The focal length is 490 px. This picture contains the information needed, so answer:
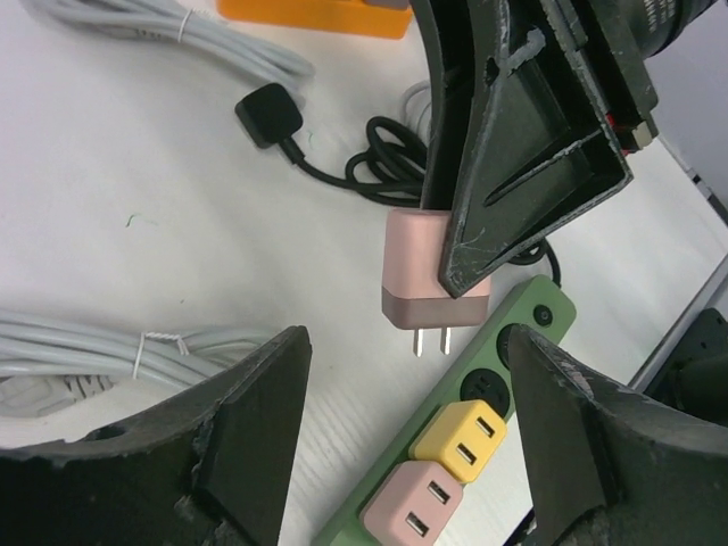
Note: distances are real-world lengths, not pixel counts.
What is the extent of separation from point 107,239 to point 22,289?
4.9 cm

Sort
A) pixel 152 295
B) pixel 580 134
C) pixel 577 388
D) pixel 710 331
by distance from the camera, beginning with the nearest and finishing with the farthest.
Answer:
pixel 577 388, pixel 580 134, pixel 152 295, pixel 710 331

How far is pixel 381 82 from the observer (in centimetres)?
41.5

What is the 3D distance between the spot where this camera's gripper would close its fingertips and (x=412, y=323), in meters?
0.042

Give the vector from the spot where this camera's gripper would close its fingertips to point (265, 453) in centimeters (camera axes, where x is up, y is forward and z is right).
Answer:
(-1.9, -4.1, -3.4)

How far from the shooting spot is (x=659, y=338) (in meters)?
0.418

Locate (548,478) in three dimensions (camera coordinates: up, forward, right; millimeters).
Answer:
(-45, 103, 40)

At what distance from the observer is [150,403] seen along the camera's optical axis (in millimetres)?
281

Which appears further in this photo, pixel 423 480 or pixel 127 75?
pixel 127 75

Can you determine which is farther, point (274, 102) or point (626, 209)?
point (626, 209)

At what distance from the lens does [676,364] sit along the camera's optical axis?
0.398 meters

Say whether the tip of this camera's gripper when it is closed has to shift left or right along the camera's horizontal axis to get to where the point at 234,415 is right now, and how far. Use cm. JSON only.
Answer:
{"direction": "left", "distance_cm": 3.6}

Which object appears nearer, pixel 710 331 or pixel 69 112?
pixel 69 112

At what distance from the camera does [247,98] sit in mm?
324

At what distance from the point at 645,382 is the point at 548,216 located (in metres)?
0.294

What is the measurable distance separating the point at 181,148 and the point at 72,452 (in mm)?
306

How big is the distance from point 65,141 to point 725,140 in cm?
65.9

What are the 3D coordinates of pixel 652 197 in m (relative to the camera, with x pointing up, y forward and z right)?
(0.079, 0.481, 0.299)

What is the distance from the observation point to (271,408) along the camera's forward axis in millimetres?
111

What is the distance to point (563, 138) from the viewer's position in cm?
17.8

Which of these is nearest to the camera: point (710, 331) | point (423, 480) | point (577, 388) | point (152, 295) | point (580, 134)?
point (577, 388)

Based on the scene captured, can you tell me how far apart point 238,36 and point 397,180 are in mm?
144

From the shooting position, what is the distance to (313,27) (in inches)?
16.05

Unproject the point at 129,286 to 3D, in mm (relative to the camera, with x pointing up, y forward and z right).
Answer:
(-8, 299, -135)

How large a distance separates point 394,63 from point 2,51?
10.69 inches

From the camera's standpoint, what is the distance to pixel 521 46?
159 millimetres

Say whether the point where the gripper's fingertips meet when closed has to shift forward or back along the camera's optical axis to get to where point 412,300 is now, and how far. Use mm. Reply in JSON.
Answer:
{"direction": "forward", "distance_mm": 40}
